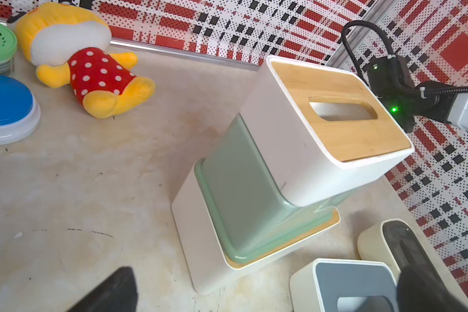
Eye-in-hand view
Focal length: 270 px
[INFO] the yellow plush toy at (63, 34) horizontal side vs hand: left
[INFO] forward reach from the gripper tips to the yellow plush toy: 13 inches
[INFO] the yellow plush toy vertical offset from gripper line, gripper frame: up 1 inch
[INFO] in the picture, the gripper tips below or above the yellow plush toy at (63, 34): below
